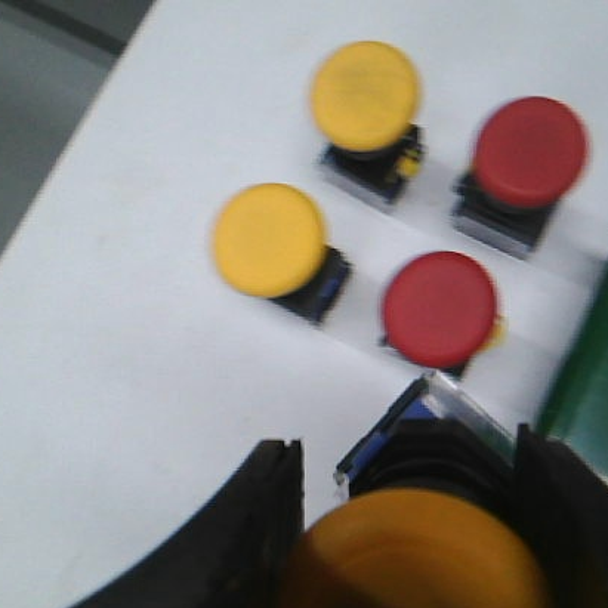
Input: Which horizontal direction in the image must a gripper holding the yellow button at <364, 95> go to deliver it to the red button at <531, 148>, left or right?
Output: right
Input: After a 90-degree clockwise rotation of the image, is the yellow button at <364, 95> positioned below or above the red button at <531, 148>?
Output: above
